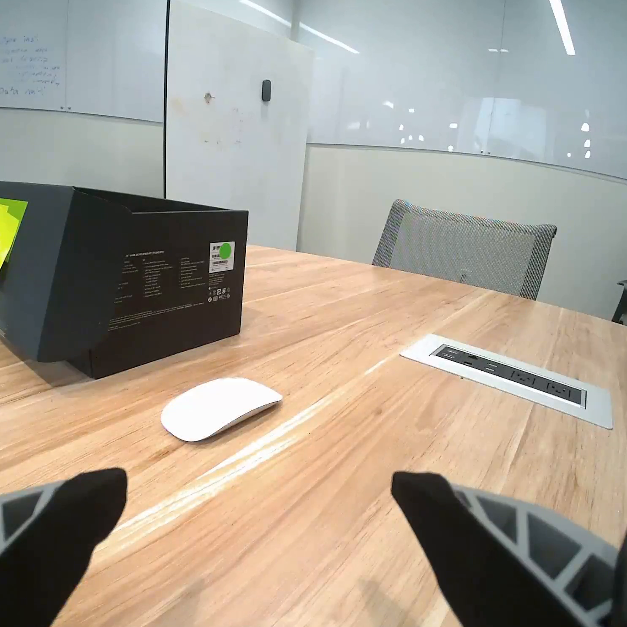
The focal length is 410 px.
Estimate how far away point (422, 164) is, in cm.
243.6
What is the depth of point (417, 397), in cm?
41.1
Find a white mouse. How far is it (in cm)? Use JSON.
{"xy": [223, 402], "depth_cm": 34.1}
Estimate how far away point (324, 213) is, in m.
2.945
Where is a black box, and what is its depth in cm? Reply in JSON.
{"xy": [111, 283], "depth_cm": 36.9}
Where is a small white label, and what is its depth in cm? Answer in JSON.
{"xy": [220, 248], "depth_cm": 46.6}
